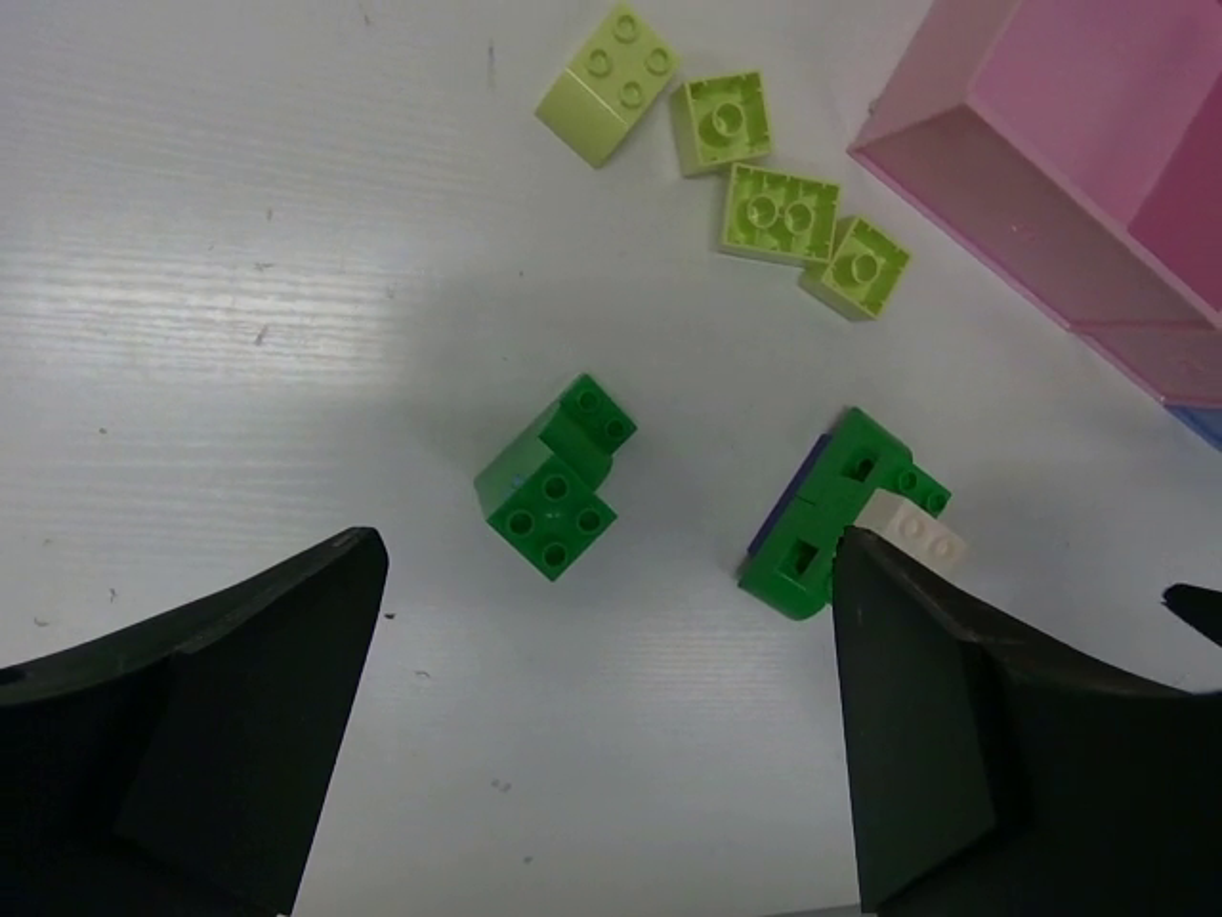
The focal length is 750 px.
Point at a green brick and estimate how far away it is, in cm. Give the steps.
Pixel: (778, 214)
Edge pixels: (726, 207), (833, 225)
Size in pixels = √((833 − 726)² + (225 − 207)²) = 109 px
Real size ≈ 4.6 cm
Distance = focal length × real size / size in pixels = 750 × 4.6 / 109 = 31.7 cm
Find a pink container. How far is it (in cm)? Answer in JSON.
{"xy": [1051, 128], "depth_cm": 34.0}
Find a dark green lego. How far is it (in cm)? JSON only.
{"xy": [537, 488], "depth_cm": 24.2}
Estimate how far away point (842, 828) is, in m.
0.379
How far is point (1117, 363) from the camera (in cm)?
37.2
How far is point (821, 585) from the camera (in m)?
0.304
